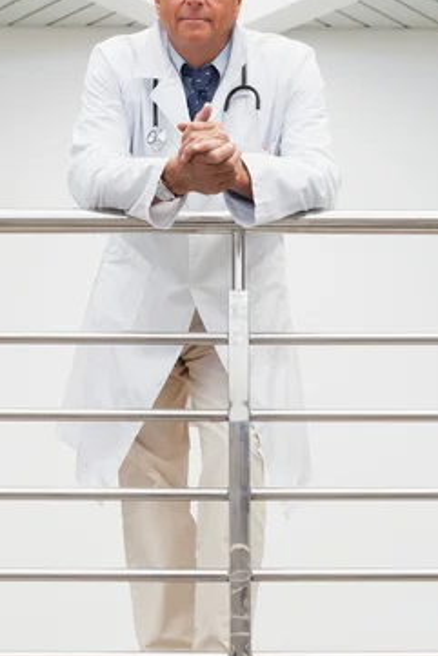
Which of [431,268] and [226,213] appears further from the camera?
[431,268]

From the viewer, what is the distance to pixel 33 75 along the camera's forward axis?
15.2ft

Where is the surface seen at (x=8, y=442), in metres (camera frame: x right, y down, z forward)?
(-0.60, 0.33, 4.41)

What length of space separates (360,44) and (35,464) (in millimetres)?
1583

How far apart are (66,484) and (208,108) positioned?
89.1 inches

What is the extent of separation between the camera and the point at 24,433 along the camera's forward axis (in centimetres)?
442

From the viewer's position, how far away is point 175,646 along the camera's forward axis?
7.92 feet

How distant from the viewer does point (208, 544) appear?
239 cm

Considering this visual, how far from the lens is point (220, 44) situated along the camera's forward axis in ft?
8.50

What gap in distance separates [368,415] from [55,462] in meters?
2.31

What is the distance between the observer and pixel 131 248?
2504 mm

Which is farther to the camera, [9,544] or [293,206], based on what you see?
[9,544]

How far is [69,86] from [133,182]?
2.43 meters

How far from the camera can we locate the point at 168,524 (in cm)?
246

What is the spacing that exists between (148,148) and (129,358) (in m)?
0.37

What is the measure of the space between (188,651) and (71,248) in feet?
8.01

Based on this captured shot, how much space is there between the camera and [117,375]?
2.46 metres

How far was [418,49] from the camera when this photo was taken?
15.2 ft

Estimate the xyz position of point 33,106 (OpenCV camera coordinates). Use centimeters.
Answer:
(-55, -66, 462)

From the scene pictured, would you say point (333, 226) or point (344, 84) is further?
point (344, 84)

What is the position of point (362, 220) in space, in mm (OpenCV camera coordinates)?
(213, -159, 2287)
